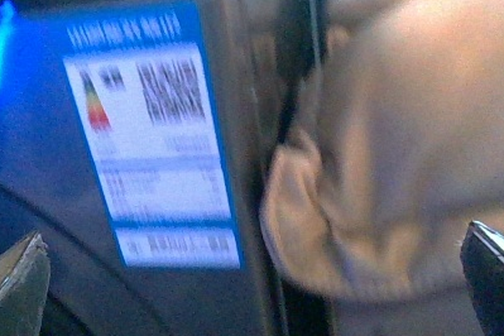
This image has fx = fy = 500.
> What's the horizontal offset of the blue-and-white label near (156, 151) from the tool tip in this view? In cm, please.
3 cm to the left, more or less.
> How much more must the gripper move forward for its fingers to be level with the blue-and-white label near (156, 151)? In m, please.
Still 0.12 m.
